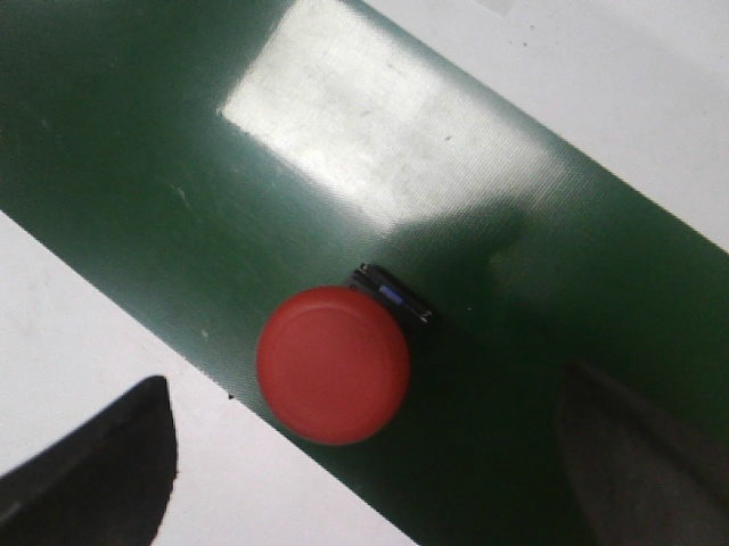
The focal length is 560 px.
- finger alignment to the red button: 0.009 m left, 0.007 m up
- forward reach from the gripper tips to the red button: 0.015 m
